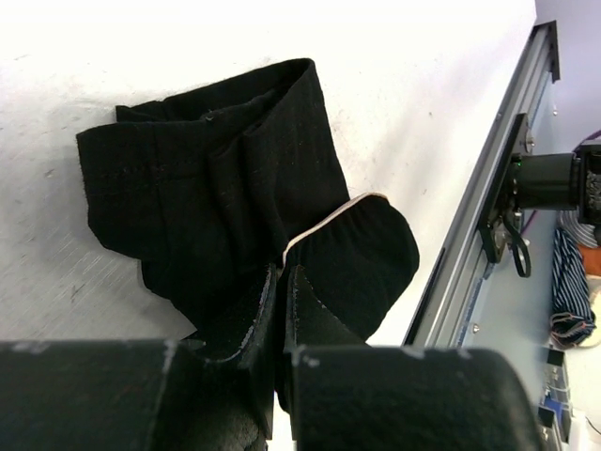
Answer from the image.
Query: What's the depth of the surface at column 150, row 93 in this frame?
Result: The camera is 0.120 metres from the surface at column 150, row 93.
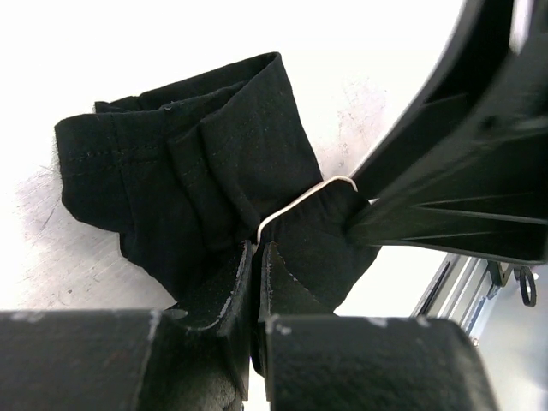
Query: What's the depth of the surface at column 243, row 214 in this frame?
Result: The camera is 0.145 metres from the surface at column 243, row 214.
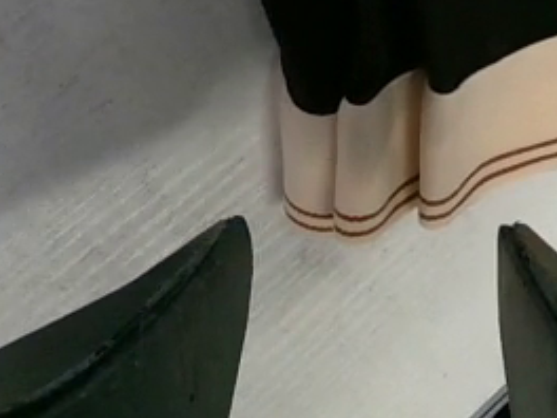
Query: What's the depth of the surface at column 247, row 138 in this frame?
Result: The camera is 0.185 metres from the surface at column 247, row 138.
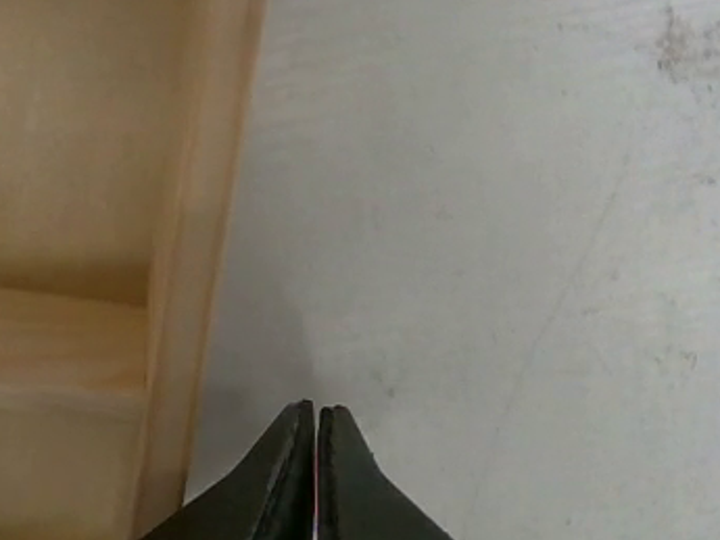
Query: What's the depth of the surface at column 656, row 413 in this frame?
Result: The camera is 0.190 metres from the surface at column 656, row 413.
